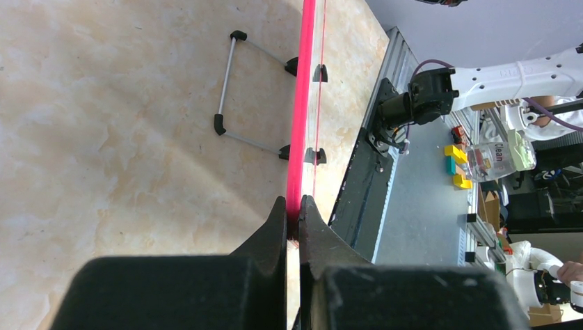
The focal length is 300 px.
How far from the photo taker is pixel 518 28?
70.9 centimetres

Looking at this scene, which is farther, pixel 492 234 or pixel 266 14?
pixel 492 234

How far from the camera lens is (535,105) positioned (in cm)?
59.2

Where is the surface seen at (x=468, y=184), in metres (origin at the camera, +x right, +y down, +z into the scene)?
(0.534, 0.060, 0.891)

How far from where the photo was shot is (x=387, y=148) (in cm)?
63.3

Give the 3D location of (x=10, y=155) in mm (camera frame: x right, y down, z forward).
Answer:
(-222, -7, 238)

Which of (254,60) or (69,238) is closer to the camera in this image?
(69,238)

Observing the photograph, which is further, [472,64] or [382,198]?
[472,64]

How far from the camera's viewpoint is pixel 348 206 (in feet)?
1.69

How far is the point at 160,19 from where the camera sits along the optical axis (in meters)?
0.35

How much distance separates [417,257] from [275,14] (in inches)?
21.84

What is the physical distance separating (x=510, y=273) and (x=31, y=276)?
122.3 centimetres

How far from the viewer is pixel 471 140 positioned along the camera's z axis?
105.8cm

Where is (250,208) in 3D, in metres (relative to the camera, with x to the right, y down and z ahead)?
(-0.052, 0.055, 0.381)

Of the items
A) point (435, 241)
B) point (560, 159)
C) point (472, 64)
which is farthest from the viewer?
point (560, 159)

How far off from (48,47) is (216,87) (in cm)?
16.7

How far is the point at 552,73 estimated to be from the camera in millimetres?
473

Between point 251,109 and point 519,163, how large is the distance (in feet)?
2.70

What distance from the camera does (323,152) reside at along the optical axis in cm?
44.7

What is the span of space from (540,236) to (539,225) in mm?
109

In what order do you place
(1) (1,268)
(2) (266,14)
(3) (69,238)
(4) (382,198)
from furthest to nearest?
(4) (382,198)
(2) (266,14)
(3) (69,238)
(1) (1,268)

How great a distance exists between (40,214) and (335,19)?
1.898 ft

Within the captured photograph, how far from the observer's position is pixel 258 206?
1.282 ft
